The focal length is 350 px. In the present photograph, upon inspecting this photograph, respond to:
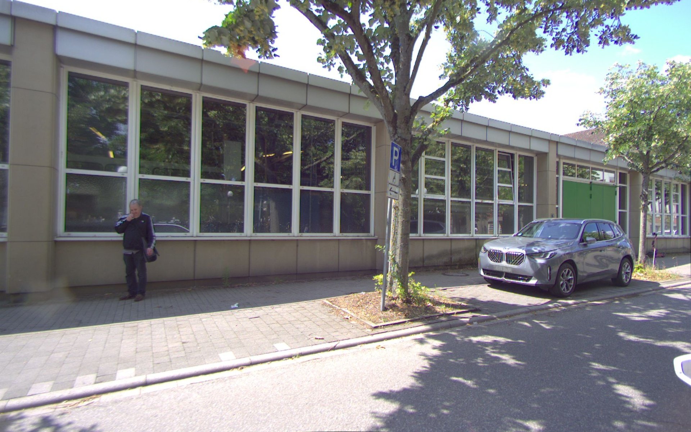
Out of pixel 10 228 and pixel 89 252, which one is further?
pixel 89 252

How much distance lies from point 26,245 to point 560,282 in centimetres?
1012

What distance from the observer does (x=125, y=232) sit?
6.24 metres

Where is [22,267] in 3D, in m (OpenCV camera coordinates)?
(-5.47, 0.79, 5.94)

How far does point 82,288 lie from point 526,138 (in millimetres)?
13793

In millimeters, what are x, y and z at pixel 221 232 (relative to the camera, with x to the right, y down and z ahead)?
(-2882, 305, 8061)

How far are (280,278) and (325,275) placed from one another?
4.02ft

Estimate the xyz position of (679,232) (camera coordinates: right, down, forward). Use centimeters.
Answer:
(1999, 80, 2137)

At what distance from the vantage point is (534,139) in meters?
13.2

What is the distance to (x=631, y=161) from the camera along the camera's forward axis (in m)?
12.2

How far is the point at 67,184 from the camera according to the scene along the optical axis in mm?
6635

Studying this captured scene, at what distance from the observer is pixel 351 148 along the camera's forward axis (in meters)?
11.1

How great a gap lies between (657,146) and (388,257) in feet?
37.4

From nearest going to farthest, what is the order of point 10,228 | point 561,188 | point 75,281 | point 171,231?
point 10,228, point 75,281, point 171,231, point 561,188

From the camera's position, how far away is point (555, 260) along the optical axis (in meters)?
7.39

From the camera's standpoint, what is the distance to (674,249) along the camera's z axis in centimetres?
2079

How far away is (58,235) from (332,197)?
581 cm

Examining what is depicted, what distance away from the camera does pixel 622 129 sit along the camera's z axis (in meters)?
10.3

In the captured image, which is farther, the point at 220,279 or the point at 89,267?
the point at 220,279

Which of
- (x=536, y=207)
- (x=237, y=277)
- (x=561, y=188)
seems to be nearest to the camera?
(x=237, y=277)

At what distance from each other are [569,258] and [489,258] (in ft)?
5.35

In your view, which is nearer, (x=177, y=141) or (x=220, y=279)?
(x=220, y=279)

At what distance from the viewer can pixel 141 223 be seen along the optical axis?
6.42 meters
